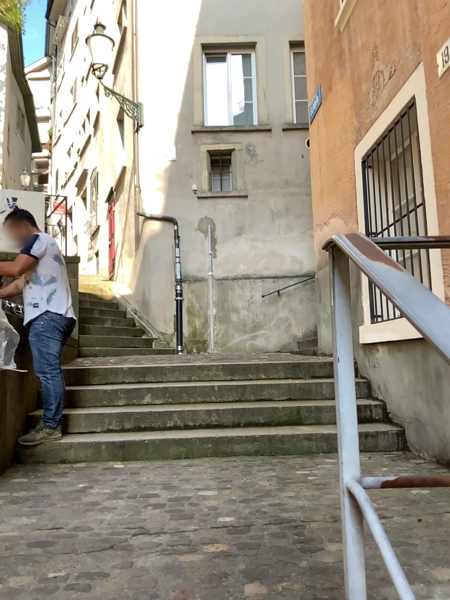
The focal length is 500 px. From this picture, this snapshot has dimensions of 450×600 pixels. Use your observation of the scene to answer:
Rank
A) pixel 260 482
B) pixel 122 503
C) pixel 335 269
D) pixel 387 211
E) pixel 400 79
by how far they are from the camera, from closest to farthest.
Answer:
pixel 335 269
pixel 122 503
pixel 260 482
pixel 400 79
pixel 387 211

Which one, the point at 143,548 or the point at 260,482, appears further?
the point at 260,482

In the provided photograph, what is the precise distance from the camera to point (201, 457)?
3305mm

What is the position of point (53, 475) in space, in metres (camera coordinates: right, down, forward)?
(-1.01, 1.04, 2.93)

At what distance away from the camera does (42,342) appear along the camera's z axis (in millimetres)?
3422

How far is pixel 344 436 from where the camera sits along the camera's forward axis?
0.90 metres

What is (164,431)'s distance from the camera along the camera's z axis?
3.67 metres

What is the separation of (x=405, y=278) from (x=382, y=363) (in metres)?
3.36

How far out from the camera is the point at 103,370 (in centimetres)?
434

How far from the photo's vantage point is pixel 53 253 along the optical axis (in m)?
3.49

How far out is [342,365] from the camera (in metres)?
0.95

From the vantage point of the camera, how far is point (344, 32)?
4.57m

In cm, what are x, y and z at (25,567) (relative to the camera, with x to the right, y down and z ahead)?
(-67, 90, 167)

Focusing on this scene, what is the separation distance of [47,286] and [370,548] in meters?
2.78

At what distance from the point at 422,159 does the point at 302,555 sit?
7.90ft

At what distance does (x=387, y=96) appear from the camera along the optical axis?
3672mm

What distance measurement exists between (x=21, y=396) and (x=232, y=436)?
147 cm

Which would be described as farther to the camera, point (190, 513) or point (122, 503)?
point (122, 503)

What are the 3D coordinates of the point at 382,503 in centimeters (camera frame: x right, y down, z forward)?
(71, 93, 226)

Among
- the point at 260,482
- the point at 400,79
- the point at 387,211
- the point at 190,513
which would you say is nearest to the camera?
the point at 190,513

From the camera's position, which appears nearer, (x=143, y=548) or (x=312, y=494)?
(x=143, y=548)

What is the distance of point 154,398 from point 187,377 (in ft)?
1.34

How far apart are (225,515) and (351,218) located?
10.8 ft
